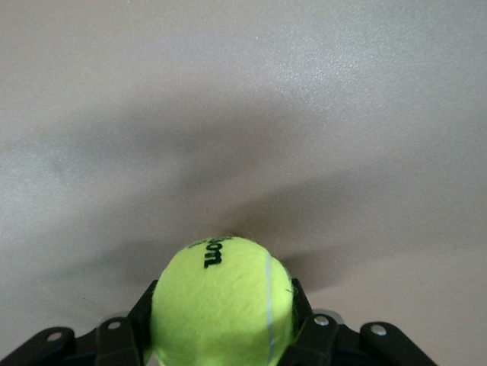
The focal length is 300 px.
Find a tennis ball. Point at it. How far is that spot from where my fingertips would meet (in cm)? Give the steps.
Where the fingertips would meet: pixel (225, 291), depth ≈ 16.4 cm
Tennis ball: pixel (222, 297), depth ≈ 11.5 cm
Forward = object depth − fingertip depth = 11.5 − 16.4 = -4.9 cm
Right of the fingertips ≈ 0.2 cm
Down from the fingertips ≈ -1.5 cm
Total distance = √(forward² + right² + down²) = √((-4.9)² + 0.2² + (-1.5)²) = 5.1 cm
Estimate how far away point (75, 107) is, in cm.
16.3
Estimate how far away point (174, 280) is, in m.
0.123
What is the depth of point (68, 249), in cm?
18.6
